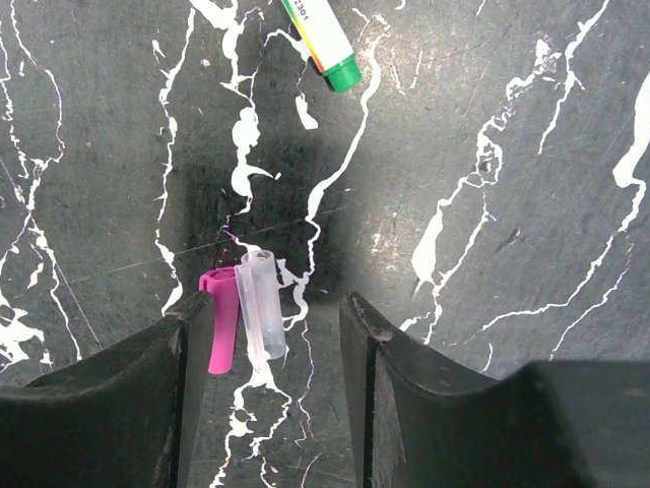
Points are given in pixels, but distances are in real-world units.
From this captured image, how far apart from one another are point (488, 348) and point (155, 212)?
136mm

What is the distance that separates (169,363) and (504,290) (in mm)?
126

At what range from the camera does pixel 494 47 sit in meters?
0.135

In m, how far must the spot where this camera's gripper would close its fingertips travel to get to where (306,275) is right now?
0.017

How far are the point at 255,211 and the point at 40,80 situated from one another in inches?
3.02

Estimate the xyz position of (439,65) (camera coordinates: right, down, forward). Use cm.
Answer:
(3.4, -5.4, 13.6)

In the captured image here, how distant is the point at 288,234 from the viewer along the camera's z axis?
0.502 feet

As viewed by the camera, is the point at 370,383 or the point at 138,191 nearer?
the point at 370,383

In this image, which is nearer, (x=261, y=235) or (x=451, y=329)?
(x=261, y=235)

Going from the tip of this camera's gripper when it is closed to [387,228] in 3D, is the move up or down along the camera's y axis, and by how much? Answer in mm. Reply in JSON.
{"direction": "up", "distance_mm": 25}

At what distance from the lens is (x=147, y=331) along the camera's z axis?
0.334 feet

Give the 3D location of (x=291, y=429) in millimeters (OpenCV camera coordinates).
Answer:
(-14, 80, 188)

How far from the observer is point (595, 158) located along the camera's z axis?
0.151 m

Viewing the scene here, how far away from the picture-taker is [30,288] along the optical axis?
15.4cm

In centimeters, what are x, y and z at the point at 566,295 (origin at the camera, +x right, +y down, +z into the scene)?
(9.1, 1.9, 17.1)

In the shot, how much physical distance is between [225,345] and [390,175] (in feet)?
0.273

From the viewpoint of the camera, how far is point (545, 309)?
172mm

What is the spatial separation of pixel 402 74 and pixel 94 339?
0.146 m

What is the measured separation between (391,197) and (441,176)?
0.058ft

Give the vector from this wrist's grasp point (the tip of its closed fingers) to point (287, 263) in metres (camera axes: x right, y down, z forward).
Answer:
(0.004, -0.012, 0.009)

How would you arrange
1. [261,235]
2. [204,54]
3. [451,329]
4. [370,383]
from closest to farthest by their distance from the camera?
[370,383] < [204,54] < [261,235] < [451,329]

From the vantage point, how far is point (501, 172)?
0.150 meters

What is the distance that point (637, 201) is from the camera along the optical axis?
0.158 metres

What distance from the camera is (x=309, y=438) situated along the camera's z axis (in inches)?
7.49

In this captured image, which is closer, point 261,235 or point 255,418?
point 261,235

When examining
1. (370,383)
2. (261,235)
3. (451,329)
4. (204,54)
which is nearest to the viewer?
(370,383)

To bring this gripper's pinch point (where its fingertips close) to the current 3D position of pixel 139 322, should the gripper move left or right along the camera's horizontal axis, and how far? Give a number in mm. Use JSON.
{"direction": "left", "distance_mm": 53}
